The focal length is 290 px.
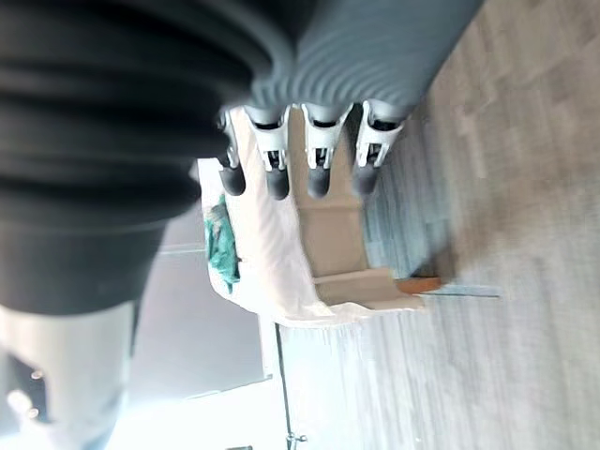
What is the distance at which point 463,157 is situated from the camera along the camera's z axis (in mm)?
695

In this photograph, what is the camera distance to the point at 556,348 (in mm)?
567

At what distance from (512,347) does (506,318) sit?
64 mm

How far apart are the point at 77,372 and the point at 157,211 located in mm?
61

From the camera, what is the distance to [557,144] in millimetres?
528

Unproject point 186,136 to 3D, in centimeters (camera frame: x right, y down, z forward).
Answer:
(-2.2, -2.2, 6.4)

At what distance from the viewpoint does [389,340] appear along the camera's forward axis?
102.5cm

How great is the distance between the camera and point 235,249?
73.2cm

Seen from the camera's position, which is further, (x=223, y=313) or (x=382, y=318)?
(x=223, y=313)

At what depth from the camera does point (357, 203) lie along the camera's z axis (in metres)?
0.71

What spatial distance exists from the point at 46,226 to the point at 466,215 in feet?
2.65

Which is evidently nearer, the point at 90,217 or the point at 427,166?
the point at 90,217

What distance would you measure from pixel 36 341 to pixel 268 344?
2.01 m

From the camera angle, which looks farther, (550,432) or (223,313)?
(223,313)

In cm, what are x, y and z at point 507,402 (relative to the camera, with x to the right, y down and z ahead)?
(50.3, 37.0, 66.9)

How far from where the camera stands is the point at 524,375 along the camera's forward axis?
0.63 meters

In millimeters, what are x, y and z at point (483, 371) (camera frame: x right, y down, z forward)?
(479, 320, 719)

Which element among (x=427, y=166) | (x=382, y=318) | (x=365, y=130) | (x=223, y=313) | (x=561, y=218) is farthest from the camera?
(x=223, y=313)

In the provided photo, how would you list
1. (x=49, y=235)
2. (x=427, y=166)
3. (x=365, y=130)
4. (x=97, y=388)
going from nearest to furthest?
(x=49, y=235) < (x=97, y=388) < (x=365, y=130) < (x=427, y=166)

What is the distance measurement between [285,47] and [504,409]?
903mm

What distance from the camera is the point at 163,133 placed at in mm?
61

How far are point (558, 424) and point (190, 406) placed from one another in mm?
1815

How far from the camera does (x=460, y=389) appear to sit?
78.2cm
